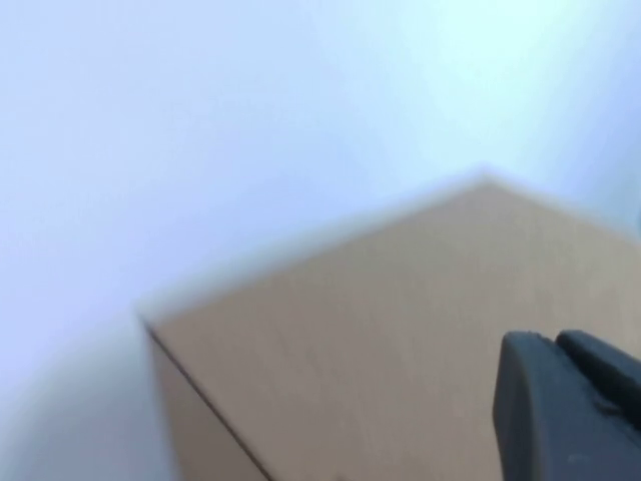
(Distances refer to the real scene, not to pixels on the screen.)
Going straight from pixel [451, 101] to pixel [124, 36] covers 28.0 cm.
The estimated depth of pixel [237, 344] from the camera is 34.5 cm.
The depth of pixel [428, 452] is 27.1 cm.
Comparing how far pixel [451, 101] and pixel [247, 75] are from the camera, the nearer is pixel [247, 75].
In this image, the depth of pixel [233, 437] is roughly 28.9 cm.
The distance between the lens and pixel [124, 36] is 30.9 cm.
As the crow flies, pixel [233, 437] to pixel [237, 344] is 6.6 cm.
